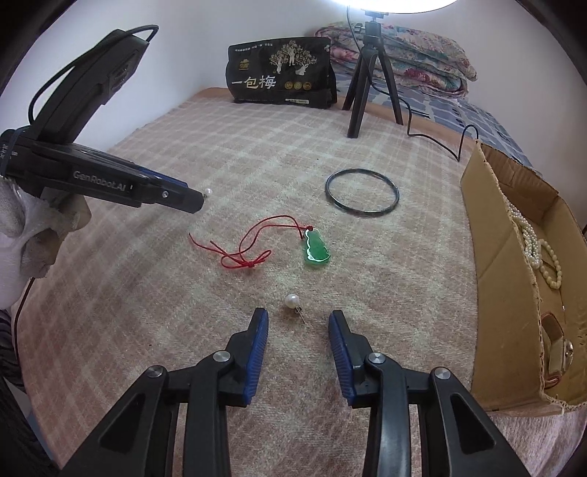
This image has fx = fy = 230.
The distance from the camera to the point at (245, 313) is 13.4cm.
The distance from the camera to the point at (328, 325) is 12.2cm.
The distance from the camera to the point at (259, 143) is 26.8cm.
